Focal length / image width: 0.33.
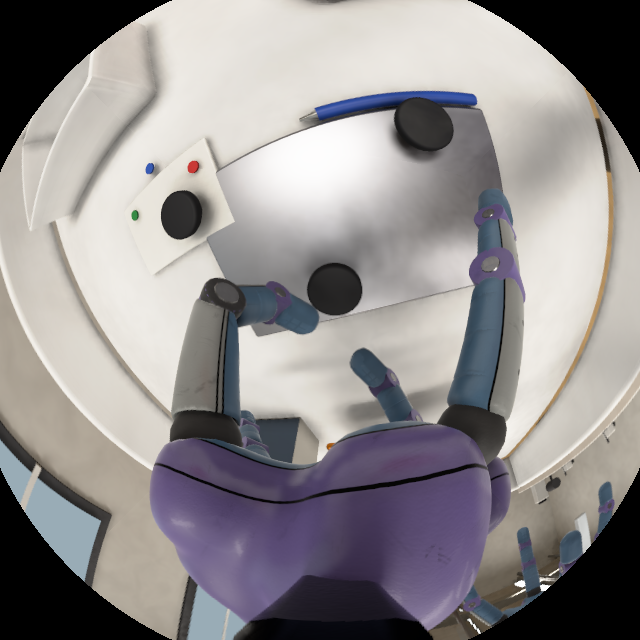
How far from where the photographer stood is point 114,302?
29.6 centimetres

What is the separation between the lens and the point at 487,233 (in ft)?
0.230

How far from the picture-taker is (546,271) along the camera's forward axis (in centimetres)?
18.8

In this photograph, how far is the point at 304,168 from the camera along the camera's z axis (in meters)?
0.171

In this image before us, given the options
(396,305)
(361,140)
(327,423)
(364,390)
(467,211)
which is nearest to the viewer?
(361,140)

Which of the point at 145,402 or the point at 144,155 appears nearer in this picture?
the point at 144,155

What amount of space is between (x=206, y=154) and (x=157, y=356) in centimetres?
40.0

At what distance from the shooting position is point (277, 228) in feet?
0.680

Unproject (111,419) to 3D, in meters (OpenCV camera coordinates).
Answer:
(-0.550, 0.262, 0.320)

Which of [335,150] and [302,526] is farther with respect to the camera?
[335,150]

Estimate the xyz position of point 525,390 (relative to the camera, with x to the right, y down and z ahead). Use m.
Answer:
(0.513, 0.176, 0.332)

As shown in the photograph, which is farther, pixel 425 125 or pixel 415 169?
pixel 415 169

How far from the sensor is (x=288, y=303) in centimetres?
12.4

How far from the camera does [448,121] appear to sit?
0.336 ft

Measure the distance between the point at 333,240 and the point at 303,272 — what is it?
0.049 meters

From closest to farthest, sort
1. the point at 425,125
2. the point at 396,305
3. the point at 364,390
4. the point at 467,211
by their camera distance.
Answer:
the point at 425,125
the point at 467,211
the point at 396,305
the point at 364,390

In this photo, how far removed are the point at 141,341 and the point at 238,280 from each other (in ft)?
1.045

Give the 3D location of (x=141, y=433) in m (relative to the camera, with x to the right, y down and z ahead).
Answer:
(-0.515, 0.327, 0.396)

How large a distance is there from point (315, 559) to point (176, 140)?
33.9 cm

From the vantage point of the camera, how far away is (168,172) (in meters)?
0.168

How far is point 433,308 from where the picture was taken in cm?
24.8

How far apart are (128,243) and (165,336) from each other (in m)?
0.183

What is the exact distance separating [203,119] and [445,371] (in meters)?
0.499
